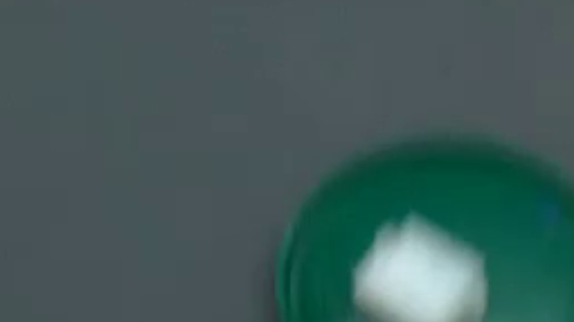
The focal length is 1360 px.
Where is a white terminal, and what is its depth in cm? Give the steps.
Location: (422, 280)
Edge pixels: (367, 252), (482, 319)
Apparent size = √((482 − 367)² + (319 − 252)²) = 133 px
Actual size ≈ 3.2 cm
Depth = focal length × actual size / apparent size = 1360 × 3.2 / 133 = 32.7 cm
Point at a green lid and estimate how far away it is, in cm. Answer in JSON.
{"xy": [552, 242], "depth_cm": 34.3}
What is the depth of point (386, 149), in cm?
36.9
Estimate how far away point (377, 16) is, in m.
0.407
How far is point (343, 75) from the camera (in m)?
0.395
